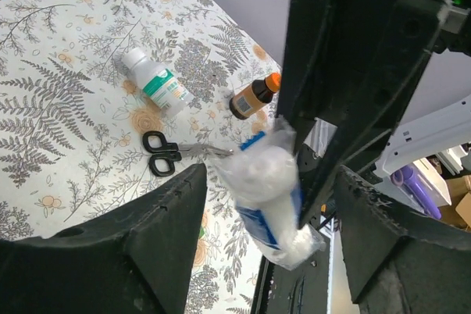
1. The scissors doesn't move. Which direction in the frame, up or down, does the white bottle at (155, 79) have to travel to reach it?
down
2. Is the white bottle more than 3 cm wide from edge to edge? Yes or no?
Yes.
